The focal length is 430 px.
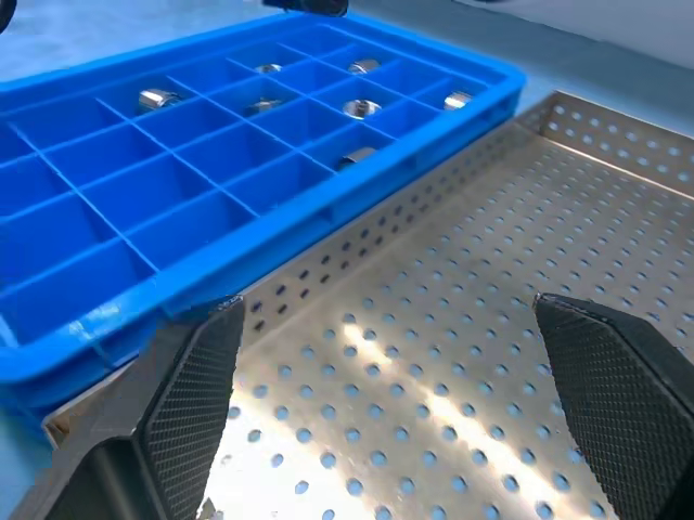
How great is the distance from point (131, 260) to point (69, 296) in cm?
3.2

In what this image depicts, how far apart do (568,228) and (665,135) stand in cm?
11.5

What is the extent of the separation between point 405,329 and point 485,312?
5.0cm

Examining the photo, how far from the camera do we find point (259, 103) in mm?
327

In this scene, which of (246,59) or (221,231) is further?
(246,59)

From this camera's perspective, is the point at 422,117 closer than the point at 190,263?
No

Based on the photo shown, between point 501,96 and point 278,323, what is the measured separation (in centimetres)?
23.4

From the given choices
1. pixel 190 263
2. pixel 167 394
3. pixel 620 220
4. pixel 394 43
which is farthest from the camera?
pixel 394 43

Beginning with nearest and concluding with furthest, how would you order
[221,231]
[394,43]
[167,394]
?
[167,394], [221,231], [394,43]

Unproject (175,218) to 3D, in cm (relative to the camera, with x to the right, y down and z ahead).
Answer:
(-9.0, -2.2, 23.2)

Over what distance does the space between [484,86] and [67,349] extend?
0.336m

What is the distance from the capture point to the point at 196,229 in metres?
0.247

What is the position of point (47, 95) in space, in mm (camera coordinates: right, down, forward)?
(-205, -114, 296)

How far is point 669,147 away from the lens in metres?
0.325

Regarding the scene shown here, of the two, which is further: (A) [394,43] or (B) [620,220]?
(A) [394,43]

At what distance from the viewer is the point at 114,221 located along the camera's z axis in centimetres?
26.1

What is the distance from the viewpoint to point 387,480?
18.1 cm

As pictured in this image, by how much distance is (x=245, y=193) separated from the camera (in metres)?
0.263

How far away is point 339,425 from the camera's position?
0.197m

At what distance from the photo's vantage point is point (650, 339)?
0.072 m

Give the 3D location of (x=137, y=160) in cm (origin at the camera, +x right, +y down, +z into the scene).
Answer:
(-14.7, -7.1, 30.7)

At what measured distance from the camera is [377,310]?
244 millimetres

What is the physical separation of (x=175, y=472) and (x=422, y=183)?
9.15 inches
